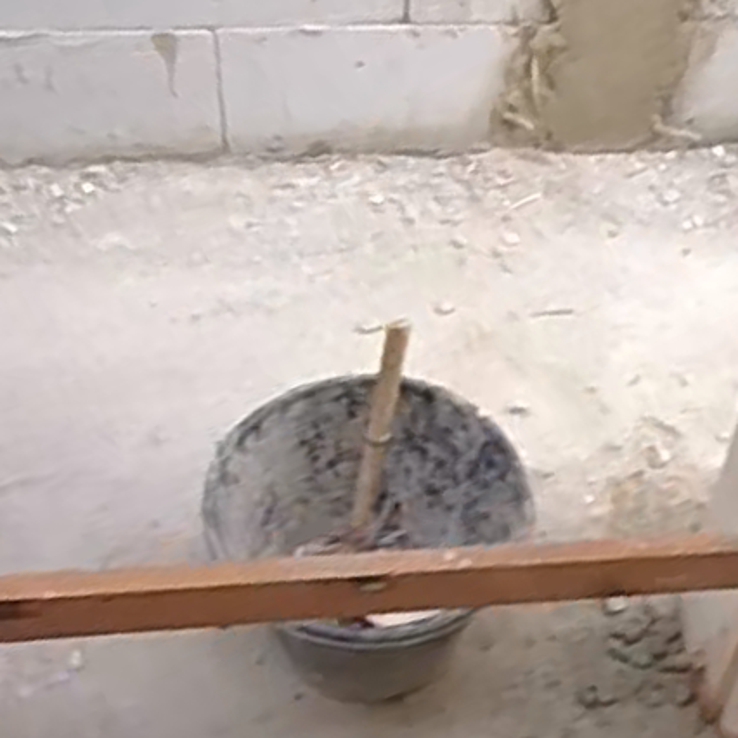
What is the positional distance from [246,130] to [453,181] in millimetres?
291

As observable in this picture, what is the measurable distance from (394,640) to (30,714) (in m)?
0.378

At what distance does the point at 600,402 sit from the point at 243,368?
0.421 m

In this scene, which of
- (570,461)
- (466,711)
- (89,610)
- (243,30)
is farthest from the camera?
(243,30)

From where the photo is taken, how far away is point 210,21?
1529 mm

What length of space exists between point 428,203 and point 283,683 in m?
0.700

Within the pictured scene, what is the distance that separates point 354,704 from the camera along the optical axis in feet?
3.774

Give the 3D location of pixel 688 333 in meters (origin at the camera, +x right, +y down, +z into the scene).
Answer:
(0.397, -0.044, 1.471)

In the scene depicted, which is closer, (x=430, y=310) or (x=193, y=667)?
(x=193, y=667)

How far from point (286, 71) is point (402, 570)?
942 millimetres

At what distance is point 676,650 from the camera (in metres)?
1.175

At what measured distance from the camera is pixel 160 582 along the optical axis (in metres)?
0.797

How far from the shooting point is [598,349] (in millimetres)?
1455

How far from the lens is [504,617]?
1.192m

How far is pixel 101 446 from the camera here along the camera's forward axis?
1.333m

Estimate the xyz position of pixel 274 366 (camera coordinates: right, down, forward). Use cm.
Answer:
(-11.0, -0.4, 142.2)

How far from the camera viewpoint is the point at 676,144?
1.712 meters

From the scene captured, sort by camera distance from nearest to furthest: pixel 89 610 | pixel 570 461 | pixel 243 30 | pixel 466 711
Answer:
1. pixel 89 610
2. pixel 466 711
3. pixel 570 461
4. pixel 243 30

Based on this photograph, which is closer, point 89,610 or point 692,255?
point 89,610

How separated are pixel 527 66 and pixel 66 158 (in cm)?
64.1

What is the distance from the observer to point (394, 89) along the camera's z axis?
1614 mm

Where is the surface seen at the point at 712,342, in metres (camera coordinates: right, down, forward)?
(0.426, -0.033, 1.466)
